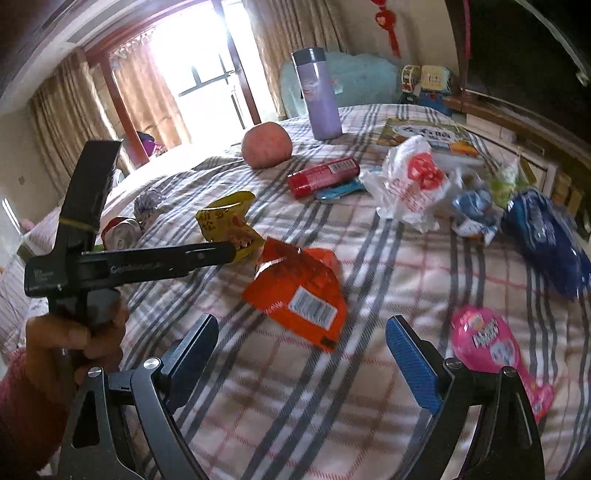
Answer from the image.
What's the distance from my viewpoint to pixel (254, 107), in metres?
2.003 meters
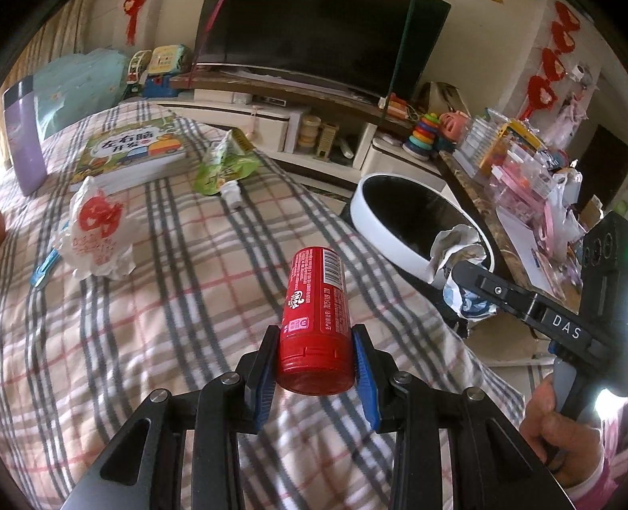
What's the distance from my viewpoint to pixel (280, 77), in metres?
0.977 meters
